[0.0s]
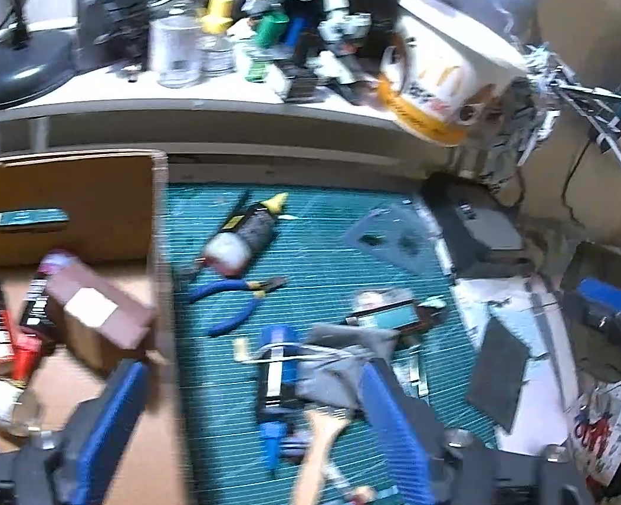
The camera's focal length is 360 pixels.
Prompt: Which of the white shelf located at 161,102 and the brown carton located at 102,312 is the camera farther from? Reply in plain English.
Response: The white shelf is farther.

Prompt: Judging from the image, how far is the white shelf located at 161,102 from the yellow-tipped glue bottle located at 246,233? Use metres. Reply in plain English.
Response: 0.161 m

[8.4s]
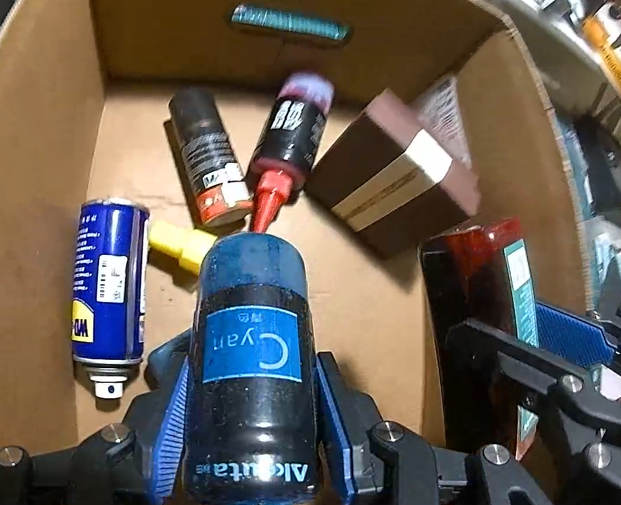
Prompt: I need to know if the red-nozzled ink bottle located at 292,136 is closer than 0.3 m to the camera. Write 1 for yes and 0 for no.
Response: 1

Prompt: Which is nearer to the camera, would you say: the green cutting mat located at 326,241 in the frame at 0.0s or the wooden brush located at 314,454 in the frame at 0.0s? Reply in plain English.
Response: The wooden brush is nearer the lens.

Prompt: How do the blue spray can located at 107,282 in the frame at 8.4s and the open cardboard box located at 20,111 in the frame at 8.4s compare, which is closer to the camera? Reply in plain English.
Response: That's the open cardboard box.

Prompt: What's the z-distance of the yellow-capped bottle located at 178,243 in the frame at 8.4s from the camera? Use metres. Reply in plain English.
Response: It's 0.204 m away.

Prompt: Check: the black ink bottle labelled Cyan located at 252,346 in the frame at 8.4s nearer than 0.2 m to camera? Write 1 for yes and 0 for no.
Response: 1

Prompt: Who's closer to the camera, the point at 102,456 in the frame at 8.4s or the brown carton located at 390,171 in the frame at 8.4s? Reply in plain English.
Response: That's the point at 102,456 in the frame at 8.4s.

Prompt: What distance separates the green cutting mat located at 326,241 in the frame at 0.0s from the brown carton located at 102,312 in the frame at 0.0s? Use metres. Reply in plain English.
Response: About 0.292 m.

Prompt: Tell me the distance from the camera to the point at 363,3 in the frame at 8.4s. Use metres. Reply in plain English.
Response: Around 0.192 m.

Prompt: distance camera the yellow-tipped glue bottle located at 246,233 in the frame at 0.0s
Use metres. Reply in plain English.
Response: 0.378 m.

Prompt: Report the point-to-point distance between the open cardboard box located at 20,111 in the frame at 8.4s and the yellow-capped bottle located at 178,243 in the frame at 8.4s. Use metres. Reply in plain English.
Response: About 0.120 m, straight-line.

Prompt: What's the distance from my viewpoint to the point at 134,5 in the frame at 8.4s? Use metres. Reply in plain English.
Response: Close to 0.170 m.

